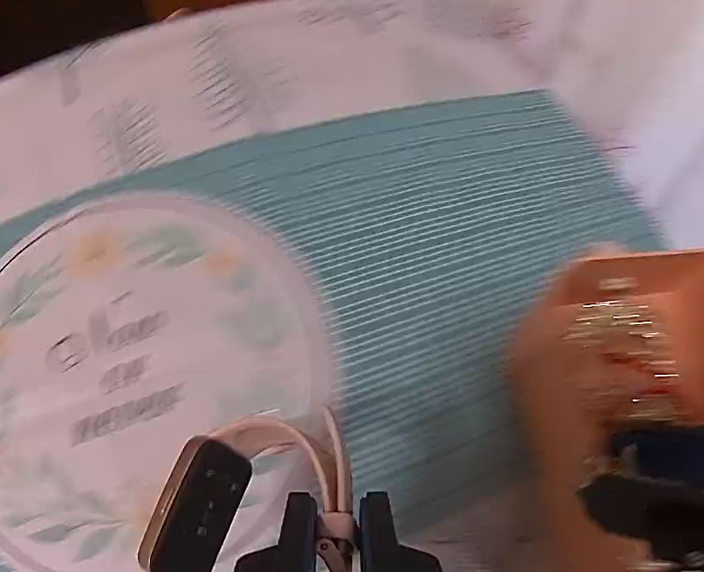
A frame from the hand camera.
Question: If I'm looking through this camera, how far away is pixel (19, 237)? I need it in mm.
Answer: 253 mm

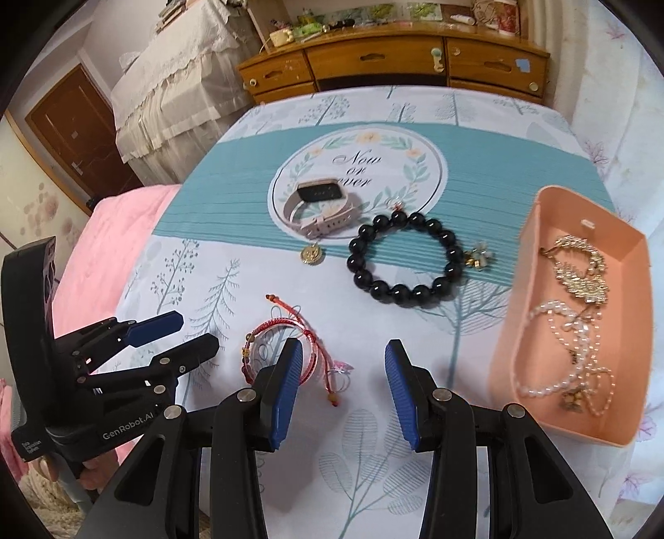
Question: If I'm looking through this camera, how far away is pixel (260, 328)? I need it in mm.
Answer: 198 mm

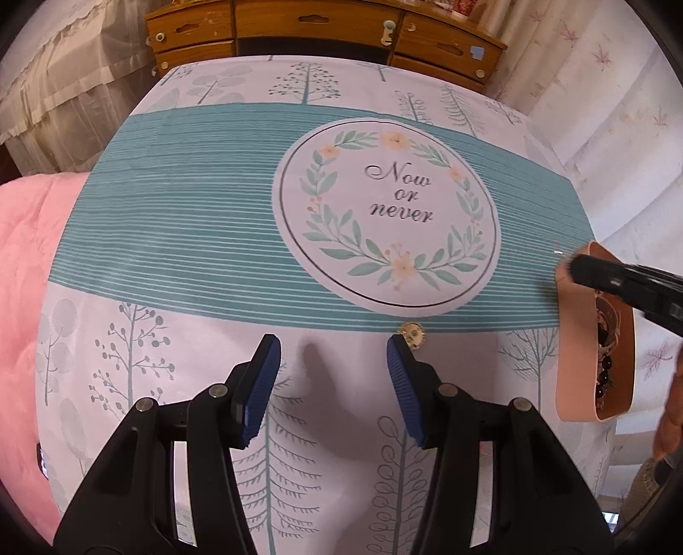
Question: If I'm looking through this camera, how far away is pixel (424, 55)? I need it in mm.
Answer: 577 mm

